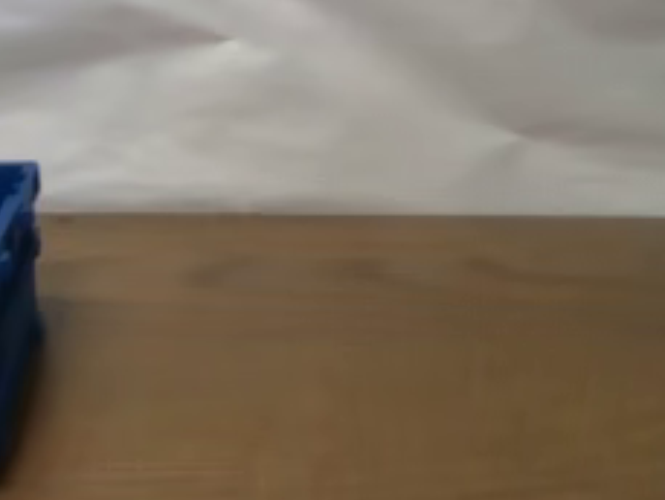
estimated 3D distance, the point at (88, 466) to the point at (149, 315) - 133 mm.
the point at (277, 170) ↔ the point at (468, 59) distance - 135 mm.
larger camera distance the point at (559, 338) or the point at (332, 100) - The point at (332, 100).
